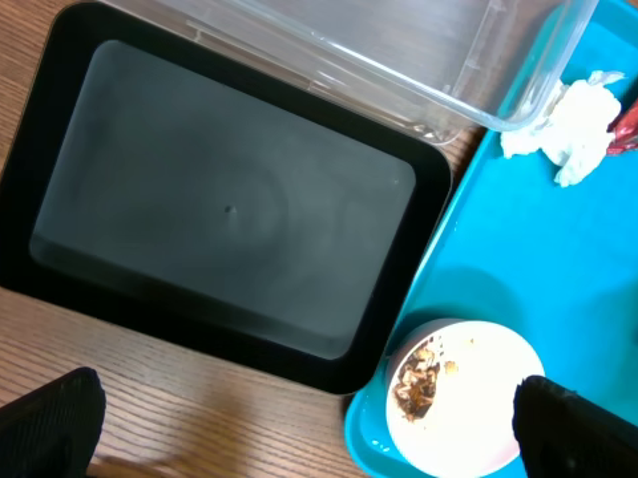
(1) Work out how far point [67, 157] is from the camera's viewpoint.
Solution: Point [67, 157] appears at a camera distance of 297 mm.
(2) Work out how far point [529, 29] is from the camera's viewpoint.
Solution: Point [529, 29] appears at a camera distance of 328 mm.
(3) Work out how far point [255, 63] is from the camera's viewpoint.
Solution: Point [255, 63] appears at a camera distance of 308 mm.
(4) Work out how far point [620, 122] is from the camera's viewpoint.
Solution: Point [620, 122] appears at a camera distance of 332 mm.
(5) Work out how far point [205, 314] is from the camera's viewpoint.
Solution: Point [205, 314] appears at a camera distance of 323 mm.
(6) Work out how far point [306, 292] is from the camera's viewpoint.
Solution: Point [306, 292] appears at a camera distance of 331 mm.
